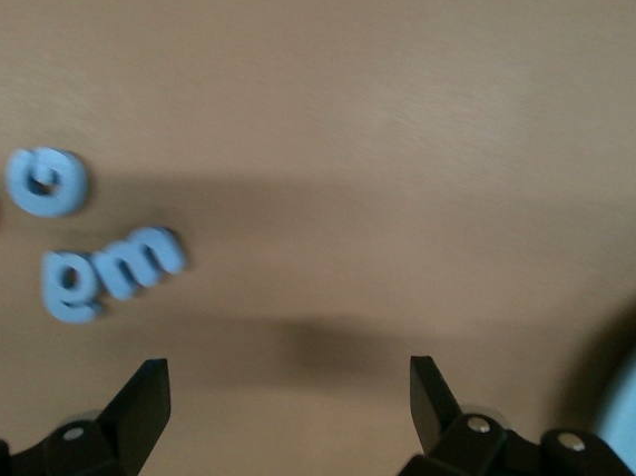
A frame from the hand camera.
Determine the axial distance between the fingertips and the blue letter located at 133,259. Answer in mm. 39 mm
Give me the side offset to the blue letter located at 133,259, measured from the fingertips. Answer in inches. 2.9 in left
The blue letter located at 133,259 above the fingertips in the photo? yes
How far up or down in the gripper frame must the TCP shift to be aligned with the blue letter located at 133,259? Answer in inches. 1.3 in up
